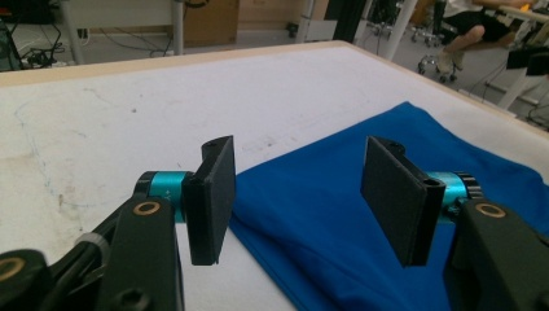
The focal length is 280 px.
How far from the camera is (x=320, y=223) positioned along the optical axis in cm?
22.0

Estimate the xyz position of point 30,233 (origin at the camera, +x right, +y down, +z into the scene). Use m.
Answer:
(-0.154, 0.049, 0.176)

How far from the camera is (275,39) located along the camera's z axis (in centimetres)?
281.7

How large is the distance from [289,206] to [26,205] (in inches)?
7.32

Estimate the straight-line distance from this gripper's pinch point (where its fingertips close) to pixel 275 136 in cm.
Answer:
20.2

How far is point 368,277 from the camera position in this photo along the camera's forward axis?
18.9cm

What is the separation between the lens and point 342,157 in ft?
0.968

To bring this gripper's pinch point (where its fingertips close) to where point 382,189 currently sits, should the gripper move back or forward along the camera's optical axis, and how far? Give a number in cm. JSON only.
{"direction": "back", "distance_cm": 1.9}

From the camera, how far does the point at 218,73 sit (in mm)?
412

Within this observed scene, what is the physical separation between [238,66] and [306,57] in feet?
0.523

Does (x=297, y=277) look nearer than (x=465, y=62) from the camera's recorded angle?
Yes

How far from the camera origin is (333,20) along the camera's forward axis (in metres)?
2.203

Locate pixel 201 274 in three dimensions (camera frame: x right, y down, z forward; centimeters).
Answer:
(-4.6, 7.5, 17.7)

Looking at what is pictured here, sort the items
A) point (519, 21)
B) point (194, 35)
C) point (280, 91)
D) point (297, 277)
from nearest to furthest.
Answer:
point (297, 277) < point (280, 91) < point (194, 35) < point (519, 21)

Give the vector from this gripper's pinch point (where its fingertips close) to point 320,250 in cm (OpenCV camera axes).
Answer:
(2.3, 6.5, 8.7)

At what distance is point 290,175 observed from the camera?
0.854 feet

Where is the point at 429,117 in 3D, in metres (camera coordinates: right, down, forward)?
(0.220, -0.054, 0.398)

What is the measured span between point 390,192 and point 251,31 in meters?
3.063

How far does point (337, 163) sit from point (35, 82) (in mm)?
342

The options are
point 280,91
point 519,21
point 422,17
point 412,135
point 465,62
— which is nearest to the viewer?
point 412,135

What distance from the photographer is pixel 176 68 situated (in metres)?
0.403

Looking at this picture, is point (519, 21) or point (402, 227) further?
point (519, 21)

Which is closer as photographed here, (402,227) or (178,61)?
(402,227)

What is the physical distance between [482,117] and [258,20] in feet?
8.865

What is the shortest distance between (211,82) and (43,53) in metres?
1.781

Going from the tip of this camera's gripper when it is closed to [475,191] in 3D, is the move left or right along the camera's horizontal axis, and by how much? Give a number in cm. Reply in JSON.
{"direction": "right", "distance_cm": 4.7}

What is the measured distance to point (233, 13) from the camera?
2.345 meters
